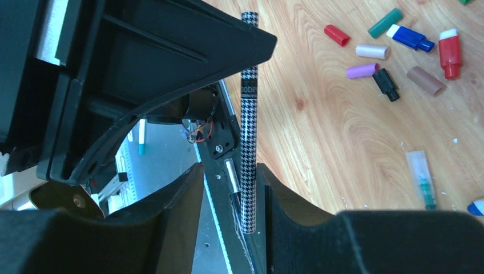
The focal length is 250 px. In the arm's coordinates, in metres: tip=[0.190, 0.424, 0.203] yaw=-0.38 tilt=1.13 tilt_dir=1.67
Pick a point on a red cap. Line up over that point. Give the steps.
Red cap: at (340, 37)
Spot straight below the gripper: (347, 159)
Gap right in the image ≈ 0.003 m
Gap up in the image ≈ 0.138 m
Image right, in the arm's axes = (cos(yaw), sin(yaw)) = (cos(-0.38), sin(-0.38)) = (0.929, -0.371)
Image up, in the arm's axes = (-sin(yaw), cos(yaw)) = (0.371, 0.929)
Move = gap right × image right + gap up × image up = 0.003 × (0.929, -0.371) + 0.138 × (0.371, 0.929) = (0.054, 0.127) m
Goal = tip + move = (0.190, 0.424) + (0.054, 0.127) = (0.244, 0.551) m
Distance to move = √(0.054² + 0.127²) = 0.138 m
Lined up before moving (within 0.02 m)? 0.138 ≥ 0.02, so no
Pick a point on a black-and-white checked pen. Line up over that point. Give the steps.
Black-and-white checked pen: at (249, 75)
Spot straight below the gripper: (347, 159)
Gap right in the image ≈ 0.022 m (measured in the arm's xy plane; from this camera angle, the point appears left of the landing spot)
Gap up in the image ≈ 0.051 m
Image right, in the arm's axes = (cos(yaw), sin(yaw)) = (cos(-0.38), sin(-0.38)) = (0.929, -0.371)
Image up, in the arm's axes = (-sin(yaw), cos(yaw)) = (0.371, 0.929)
Move = gap right × image right + gap up × image up = 0.022 × (0.929, -0.371) + 0.051 × (0.371, 0.929) = (0.039, 0.039) m
Goal = tip + move = (0.190, 0.424) + (0.039, 0.039) = (0.229, 0.463) m
Distance to move = √(0.039² + 0.039²) = 0.055 m
Lined up before moving (within 0.02 m)? 0.055 ≥ 0.02, so no
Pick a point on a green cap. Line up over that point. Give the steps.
Green cap: at (394, 16)
Spot straight below the gripper: (347, 159)
Gap right in the image ≈ 0.056 m
Gap up in the image ≈ 0.141 m
Image right, in the arm's axes = (cos(yaw), sin(yaw)) = (cos(-0.38), sin(-0.38)) = (0.929, -0.371)
Image up, in the arm's axes = (-sin(yaw), cos(yaw)) = (0.371, 0.929)
Move = gap right × image right + gap up × image up = 0.056 × (0.929, -0.371) + 0.141 × (0.371, 0.929) = (0.104, 0.110) m
Goal = tip + move = (0.190, 0.424) + (0.104, 0.110) = (0.294, 0.534) m
Distance to move = √(0.104² + 0.110²) = 0.151 m
Lined up before moving (within 0.02 m)? 0.151 ≥ 0.02, so no
